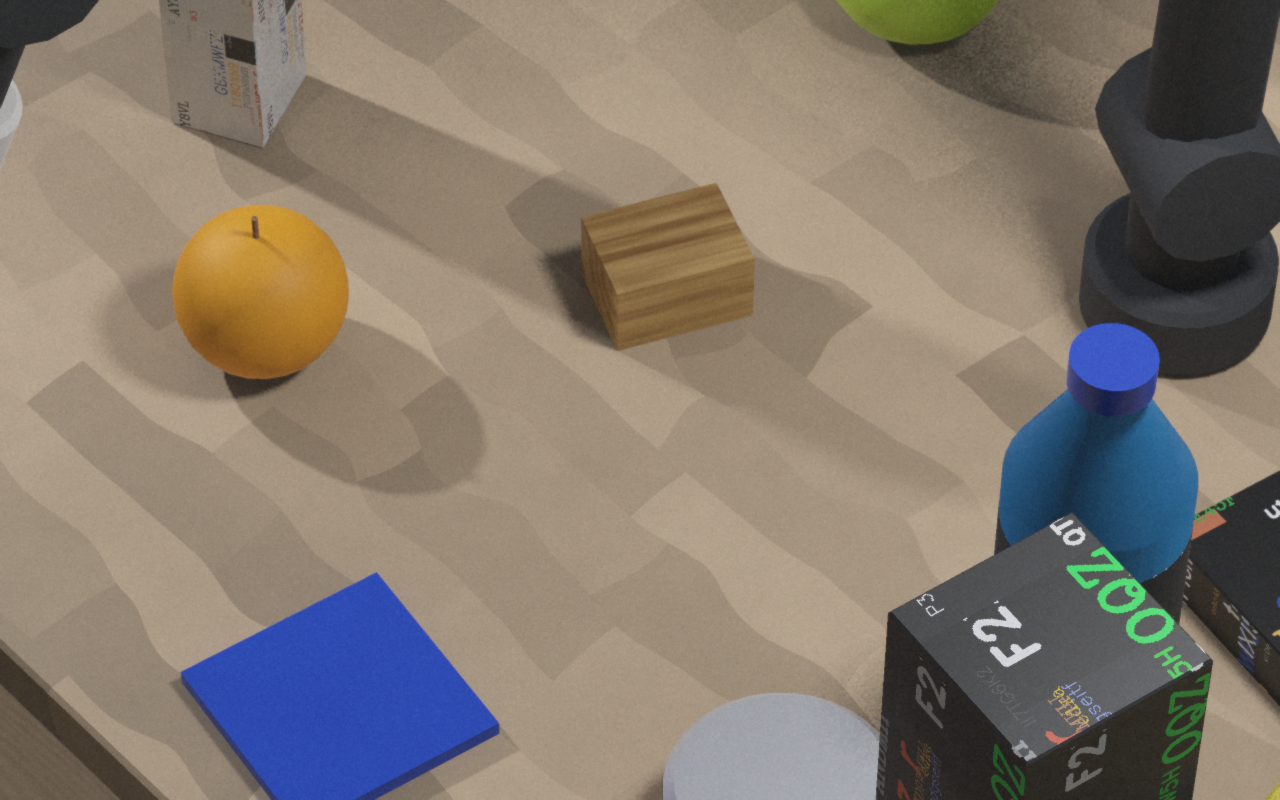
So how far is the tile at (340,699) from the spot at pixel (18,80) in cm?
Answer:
35cm
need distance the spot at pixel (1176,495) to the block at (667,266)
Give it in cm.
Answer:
30cm
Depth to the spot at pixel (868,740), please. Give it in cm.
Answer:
169cm
